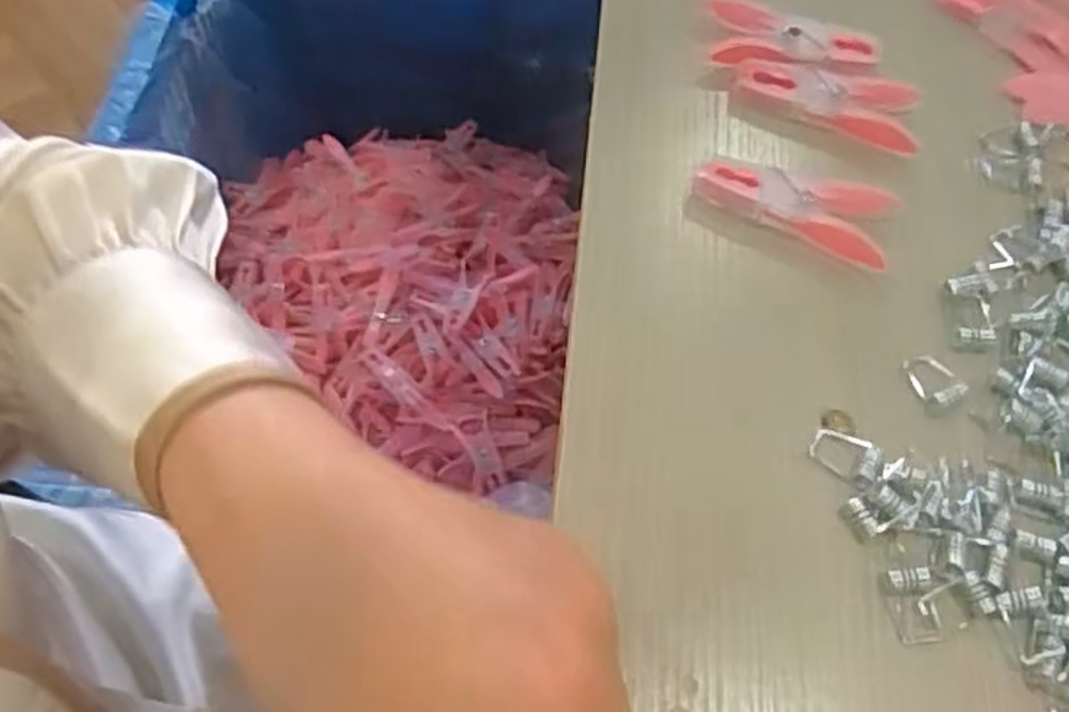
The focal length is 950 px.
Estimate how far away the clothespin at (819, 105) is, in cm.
40.2
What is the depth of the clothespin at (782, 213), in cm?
36.5
